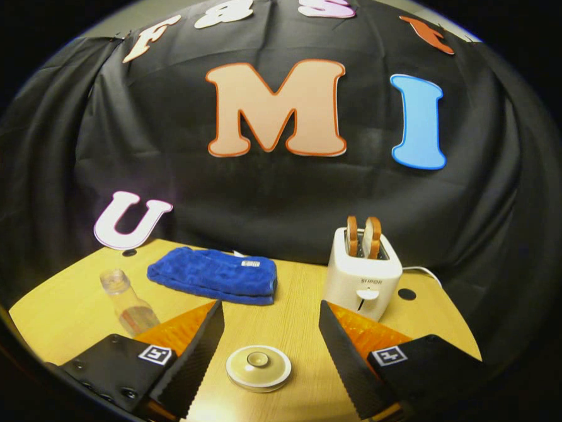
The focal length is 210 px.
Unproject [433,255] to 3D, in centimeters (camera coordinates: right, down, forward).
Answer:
(46.4, 14.7, 47.0)

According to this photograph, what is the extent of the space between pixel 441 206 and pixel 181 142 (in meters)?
0.809

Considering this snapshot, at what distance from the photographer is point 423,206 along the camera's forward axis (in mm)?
460

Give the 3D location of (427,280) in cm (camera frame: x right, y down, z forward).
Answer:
(44.9, 23.2, 46.3)

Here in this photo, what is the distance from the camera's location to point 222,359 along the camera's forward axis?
245 mm

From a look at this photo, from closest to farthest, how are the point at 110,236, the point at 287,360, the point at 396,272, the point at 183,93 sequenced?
the point at 287,360 < the point at 396,272 < the point at 183,93 < the point at 110,236

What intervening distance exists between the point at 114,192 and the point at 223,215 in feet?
1.825

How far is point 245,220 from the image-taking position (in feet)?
2.085

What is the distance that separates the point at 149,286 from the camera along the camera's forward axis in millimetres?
406

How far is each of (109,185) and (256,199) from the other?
73.3 cm

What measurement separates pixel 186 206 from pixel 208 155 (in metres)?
0.226

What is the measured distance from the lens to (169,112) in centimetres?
51.3

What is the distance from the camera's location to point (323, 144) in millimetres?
502

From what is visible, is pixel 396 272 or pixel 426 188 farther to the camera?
pixel 426 188

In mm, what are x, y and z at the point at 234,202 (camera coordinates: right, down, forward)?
(-145, -30, 625)

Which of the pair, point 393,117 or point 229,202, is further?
point 229,202

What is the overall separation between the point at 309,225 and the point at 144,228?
0.578 meters

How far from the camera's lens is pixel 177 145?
557mm

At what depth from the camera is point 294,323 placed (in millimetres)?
355

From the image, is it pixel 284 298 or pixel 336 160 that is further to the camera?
pixel 336 160

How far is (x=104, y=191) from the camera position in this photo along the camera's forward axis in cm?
66.7

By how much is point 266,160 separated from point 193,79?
0.395 meters

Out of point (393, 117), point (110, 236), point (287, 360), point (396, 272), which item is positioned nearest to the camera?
point (287, 360)
